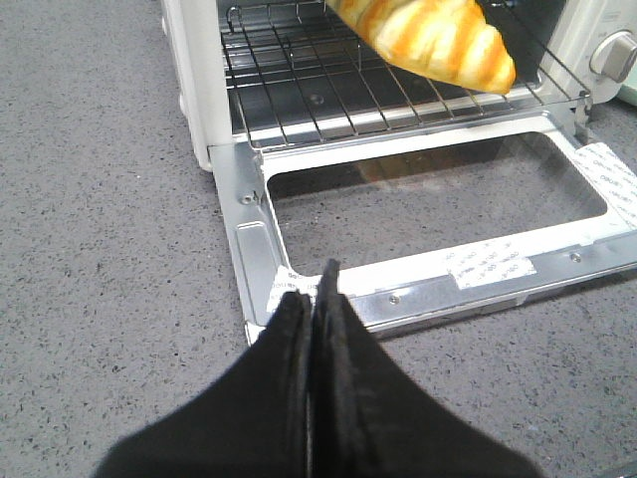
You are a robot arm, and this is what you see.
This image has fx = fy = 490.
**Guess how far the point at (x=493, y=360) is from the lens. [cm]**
28.9 centimeters

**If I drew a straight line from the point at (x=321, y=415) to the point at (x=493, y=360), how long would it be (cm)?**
22.9 centimeters

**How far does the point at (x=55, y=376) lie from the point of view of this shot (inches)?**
10.8 inches

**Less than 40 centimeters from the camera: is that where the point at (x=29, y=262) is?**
yes

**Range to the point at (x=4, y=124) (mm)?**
423 millimeters

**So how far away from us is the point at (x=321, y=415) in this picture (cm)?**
9.0 centimeters

